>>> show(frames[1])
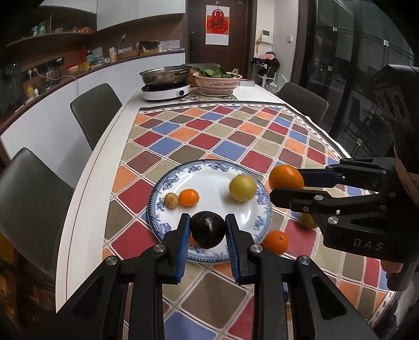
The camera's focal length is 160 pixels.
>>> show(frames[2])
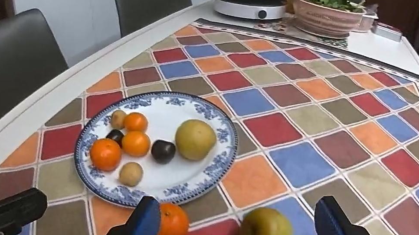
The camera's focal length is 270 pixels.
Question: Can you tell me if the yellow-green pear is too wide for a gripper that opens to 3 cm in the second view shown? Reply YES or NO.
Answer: YES

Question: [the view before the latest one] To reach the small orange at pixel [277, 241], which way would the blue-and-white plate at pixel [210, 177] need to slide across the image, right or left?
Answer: right

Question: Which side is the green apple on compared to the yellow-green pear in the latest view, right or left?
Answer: right

